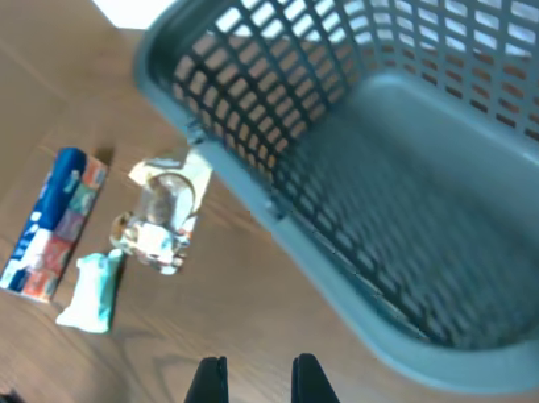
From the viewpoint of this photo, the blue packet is 71.2 cm away.
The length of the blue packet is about 26.4 cm.
